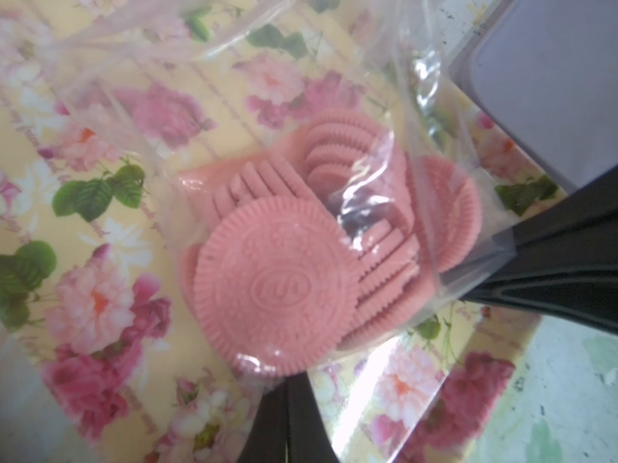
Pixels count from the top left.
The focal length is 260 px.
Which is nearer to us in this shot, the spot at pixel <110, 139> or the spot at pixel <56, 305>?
spot at pixel <56, 305>

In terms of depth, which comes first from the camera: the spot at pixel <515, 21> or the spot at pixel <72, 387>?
spot at pixel <72, 387>

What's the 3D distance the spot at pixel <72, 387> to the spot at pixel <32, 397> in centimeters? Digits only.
2.6

